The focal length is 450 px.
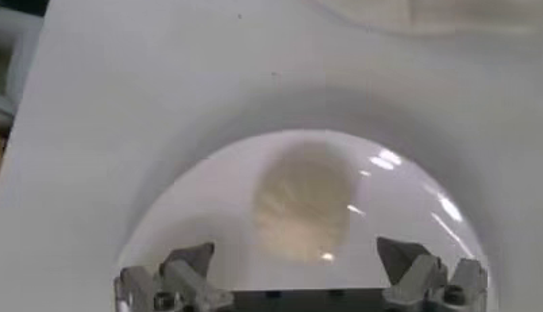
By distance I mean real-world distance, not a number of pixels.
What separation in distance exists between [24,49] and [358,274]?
2.696ft

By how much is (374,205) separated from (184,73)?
0.650 feet

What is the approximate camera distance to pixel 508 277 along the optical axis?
0.383 m

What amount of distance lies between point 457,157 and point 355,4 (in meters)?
0.162

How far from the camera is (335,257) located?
1.230 ft

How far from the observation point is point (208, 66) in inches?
15.36

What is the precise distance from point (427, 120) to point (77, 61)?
1.009 ft

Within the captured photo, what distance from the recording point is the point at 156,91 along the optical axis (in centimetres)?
38.6

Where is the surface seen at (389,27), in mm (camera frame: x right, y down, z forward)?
(105, -114, 393)

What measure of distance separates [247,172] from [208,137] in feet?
0.160

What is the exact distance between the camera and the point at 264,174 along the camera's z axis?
0.368 metres

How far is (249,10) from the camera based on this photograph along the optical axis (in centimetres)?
39.6

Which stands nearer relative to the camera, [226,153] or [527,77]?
[226,153]

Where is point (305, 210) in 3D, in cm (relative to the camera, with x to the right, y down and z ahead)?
(2.6, 4.1, 33.8)

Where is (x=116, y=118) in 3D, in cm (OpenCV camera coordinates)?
(-13.0, -3.2, 38.3)

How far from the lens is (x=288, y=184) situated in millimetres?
342

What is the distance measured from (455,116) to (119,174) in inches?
11.69

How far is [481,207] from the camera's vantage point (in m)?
0.388

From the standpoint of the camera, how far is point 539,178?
1.284 feet
